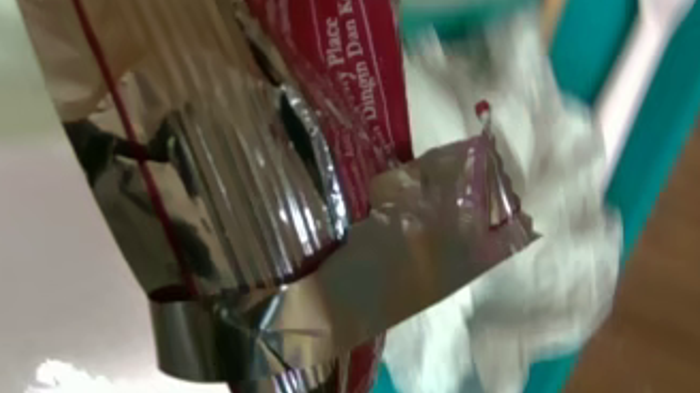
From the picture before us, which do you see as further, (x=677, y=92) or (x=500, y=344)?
(x=677, y=92)

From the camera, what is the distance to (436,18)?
239mm

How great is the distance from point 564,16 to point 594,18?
0.011m

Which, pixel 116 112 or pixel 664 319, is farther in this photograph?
pixel 664 319

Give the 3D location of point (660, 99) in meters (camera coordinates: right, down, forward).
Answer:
(0.112, -0.035, 0.258)

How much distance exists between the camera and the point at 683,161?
279 mm

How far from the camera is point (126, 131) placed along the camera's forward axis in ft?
0.234

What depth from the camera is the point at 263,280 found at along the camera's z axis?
73 mm

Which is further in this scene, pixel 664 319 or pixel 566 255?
pixel 664 319

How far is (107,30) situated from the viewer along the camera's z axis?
0.232ft

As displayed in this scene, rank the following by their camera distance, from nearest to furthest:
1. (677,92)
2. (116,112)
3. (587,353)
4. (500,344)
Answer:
1. (116,112)
2. (500,344)
3. (677,92)
4. (587,353)

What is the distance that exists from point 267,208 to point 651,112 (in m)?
0.222

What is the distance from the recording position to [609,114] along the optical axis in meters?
0.255

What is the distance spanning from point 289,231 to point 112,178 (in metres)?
0.019

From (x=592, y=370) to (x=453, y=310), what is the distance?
0.104 metres

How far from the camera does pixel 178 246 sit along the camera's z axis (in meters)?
0.072

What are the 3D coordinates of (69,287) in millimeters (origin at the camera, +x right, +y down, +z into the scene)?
(-100, 32, 241)

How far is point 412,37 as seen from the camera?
0.238 m

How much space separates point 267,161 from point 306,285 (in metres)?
0.014

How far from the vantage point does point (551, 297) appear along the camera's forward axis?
235 millimetres

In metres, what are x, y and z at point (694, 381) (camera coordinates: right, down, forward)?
(0.154, 0.083, 0.310)

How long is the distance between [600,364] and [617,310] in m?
0.025

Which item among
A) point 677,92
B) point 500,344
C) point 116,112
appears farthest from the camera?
point 677,92
